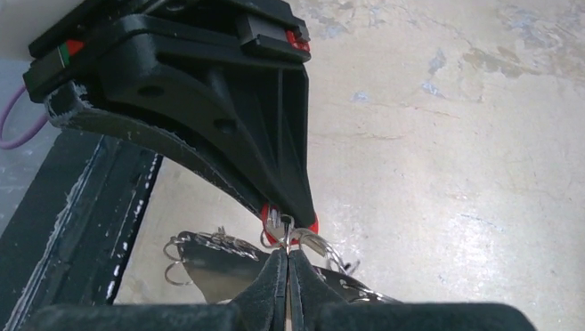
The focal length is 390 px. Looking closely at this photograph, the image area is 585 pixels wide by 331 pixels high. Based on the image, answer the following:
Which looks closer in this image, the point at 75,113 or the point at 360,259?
the point at 75,113

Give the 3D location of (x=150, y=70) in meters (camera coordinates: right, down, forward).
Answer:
(-0.039, -0.026, 0.107)

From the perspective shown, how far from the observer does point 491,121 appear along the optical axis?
13.70 inches

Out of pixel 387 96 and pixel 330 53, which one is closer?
pixel 387 96

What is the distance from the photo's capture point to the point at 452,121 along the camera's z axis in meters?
0.351

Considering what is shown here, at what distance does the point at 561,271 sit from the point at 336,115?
0.217m

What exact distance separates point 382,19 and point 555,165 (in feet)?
0.798

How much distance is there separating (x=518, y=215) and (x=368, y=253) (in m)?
0.120

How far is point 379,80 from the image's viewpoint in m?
0.391

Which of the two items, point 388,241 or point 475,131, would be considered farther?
point 475,131

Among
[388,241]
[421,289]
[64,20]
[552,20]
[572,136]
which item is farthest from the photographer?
[552,20]

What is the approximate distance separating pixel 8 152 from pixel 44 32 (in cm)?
32.2

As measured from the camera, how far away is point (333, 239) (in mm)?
294

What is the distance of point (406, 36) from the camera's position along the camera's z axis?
0.427 meters

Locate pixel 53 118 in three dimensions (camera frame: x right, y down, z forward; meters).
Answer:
(-0.079, -0.015, 0.127)

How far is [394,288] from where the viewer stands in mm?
269

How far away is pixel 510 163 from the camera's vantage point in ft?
1.050

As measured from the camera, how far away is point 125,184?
34.2 cm

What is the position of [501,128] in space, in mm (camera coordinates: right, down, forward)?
(186, -33, 342)

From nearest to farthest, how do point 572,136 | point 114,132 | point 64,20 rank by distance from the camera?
point 64,20
point 114,132
point 572,136

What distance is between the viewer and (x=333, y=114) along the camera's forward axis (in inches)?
14.56

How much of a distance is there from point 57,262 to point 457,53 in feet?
1.375

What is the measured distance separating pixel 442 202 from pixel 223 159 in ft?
0.677
